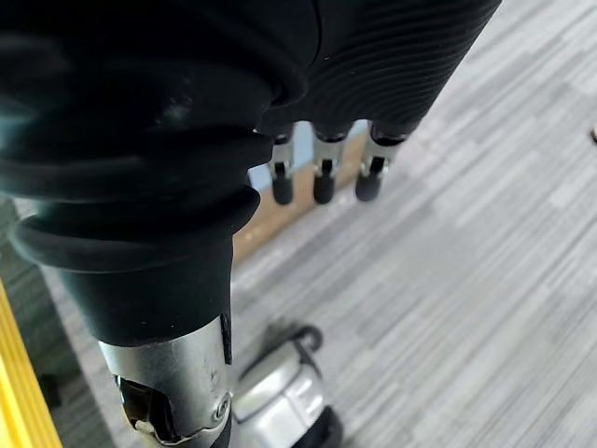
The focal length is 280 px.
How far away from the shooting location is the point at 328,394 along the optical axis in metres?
0.553

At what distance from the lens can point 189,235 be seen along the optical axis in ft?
0.187

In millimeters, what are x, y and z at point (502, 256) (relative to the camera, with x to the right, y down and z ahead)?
(465, 45, 624)

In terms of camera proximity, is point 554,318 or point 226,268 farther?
point 554,318

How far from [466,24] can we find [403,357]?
2.017 ft

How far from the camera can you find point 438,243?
25.13 inches

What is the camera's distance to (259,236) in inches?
24.44

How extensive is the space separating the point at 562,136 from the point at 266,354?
911 mm

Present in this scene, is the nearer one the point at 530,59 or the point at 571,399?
the point at 571,399

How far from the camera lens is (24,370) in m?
0.473

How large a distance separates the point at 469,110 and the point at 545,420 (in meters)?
0.718

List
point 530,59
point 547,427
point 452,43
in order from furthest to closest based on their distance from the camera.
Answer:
point 530,59 → point 547,427 → point 452,43

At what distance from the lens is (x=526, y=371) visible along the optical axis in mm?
553

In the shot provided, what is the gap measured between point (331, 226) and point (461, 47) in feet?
1.956

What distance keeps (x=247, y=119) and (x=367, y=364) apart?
1.978 feet

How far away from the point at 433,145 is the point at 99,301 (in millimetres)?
811

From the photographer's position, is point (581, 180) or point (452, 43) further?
point (581, 180)

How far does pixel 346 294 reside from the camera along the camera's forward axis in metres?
0.611

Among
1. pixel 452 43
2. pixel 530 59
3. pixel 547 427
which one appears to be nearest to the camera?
pixel 452 43

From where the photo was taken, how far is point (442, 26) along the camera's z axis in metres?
0.060

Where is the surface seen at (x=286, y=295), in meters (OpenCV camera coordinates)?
(-0.011, 0.129, 0.613)

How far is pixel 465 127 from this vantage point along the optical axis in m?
0.736

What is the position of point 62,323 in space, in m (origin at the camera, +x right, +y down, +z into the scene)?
(-0.483, 0.184, 0.593)
